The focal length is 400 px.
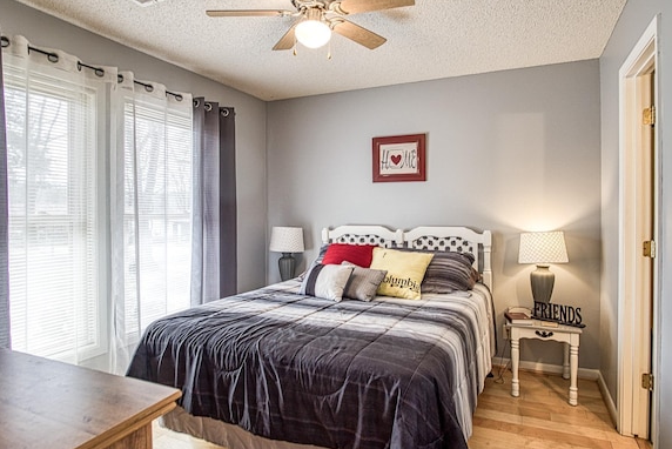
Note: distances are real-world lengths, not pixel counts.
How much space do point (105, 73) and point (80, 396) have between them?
2.60 metres

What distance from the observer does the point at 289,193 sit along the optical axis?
14.5 ft

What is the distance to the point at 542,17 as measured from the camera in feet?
8.35

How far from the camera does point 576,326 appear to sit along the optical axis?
9.23 ft

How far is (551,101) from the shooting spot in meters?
3.32

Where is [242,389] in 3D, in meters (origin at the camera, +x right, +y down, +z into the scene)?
(-0.44, 0.78, 1.85)

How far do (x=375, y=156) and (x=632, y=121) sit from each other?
2.11m

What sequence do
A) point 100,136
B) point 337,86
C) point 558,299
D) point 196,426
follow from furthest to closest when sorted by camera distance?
point 337,86 > point 558,299 > point 100,136 > point 196,426

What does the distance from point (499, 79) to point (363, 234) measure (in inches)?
72.8

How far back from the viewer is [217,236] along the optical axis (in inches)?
142

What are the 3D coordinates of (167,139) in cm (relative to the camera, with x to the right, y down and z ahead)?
(-136, -69, 322)

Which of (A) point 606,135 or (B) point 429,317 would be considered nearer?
(B) point 429,317

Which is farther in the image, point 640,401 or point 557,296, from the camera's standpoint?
point 557,296

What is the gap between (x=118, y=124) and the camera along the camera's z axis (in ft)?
9.31

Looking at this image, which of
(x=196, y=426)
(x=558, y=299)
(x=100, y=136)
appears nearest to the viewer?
(x=196, y=426)

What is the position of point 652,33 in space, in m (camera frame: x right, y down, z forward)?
(1.43, -0.86, 1.80)

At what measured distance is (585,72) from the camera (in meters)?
3.22

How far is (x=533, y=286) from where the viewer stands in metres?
3.09

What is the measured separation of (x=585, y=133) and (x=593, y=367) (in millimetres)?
1895

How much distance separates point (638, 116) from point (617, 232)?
0.71 m

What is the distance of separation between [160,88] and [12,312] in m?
1.87

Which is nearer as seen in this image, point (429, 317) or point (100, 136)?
point (429, 317)

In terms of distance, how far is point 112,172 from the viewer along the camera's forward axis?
279 cm
